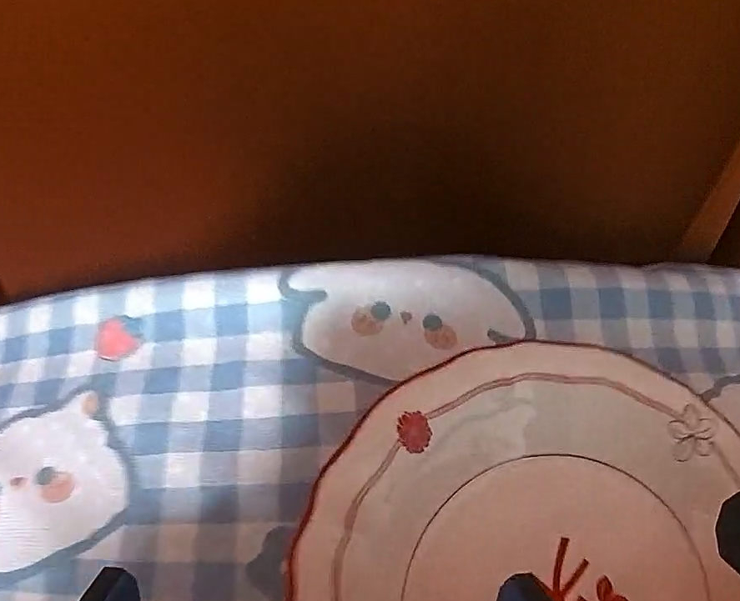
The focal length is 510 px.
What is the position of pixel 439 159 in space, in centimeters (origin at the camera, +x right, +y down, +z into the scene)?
(3.0, -6.1, 21.4)

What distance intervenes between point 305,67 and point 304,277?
0.094 m

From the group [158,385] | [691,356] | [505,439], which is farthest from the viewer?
[691,356]

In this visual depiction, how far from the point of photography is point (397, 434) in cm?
15.0

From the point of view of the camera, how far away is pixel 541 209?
0.232 metres

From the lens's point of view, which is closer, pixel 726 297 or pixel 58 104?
pixel 58 104

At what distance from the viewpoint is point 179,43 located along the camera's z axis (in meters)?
0.162

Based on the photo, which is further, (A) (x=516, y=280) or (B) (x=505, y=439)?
(A) (x=516, y=280)

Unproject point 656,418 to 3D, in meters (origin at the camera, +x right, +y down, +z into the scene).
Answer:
(0.105, 0.036, 0.162)

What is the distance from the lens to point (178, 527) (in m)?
0.155

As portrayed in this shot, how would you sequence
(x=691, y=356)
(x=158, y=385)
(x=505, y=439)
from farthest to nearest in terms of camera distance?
1. (x=691, y=356)
2. (x=158, y=385)
3. (x=505, y=439)

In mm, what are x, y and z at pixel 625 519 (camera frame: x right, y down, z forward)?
(92, 70, 153)

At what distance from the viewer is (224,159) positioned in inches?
8.03

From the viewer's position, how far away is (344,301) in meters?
0.226

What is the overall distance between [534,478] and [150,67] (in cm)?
20.2

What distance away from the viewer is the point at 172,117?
0.606 ft

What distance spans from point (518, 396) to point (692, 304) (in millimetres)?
137

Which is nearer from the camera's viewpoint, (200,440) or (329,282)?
(200,440)

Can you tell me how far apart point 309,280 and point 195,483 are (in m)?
0.102

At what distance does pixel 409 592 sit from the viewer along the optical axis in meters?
0.134

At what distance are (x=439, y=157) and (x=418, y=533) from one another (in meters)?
0.149

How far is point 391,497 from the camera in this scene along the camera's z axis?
14.3 centimetres

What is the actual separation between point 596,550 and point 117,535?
6.66 inches
